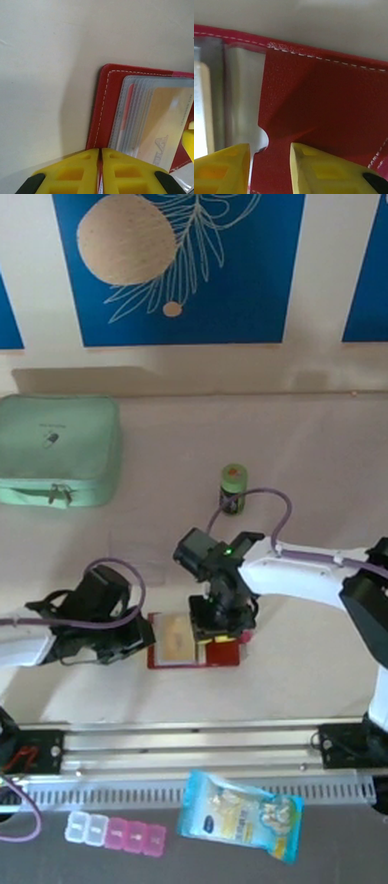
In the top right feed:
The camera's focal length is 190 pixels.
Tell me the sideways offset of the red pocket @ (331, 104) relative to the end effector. Should be 1.0 inches to the right.
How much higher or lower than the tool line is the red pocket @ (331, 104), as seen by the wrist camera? The red pocket @ (331, 104) is 1.2 inches up.
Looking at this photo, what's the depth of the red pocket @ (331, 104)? Around 3.0 inches.
